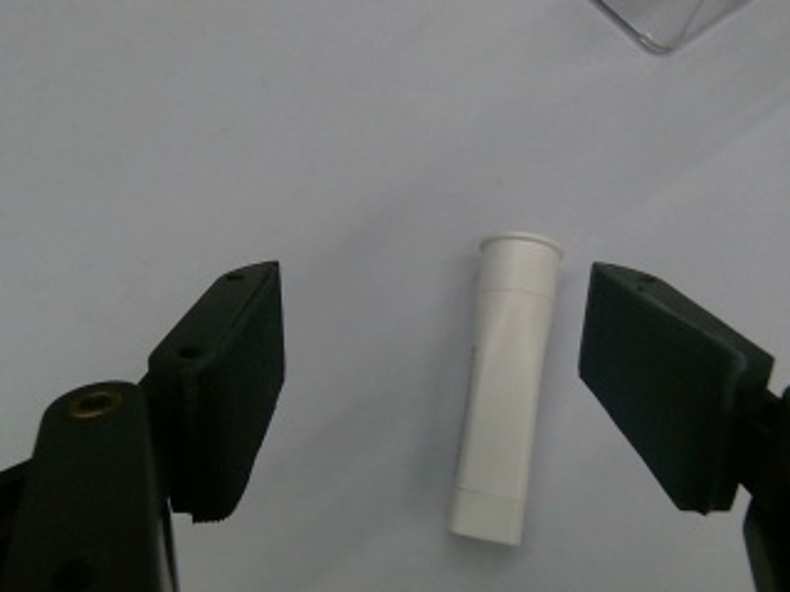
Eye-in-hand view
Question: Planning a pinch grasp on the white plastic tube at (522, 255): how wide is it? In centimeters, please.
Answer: I'd say 2 cm.

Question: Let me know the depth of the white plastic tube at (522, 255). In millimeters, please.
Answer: Approximately 161 mm.

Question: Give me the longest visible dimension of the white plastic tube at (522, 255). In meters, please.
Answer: About 0.09 m, I think.

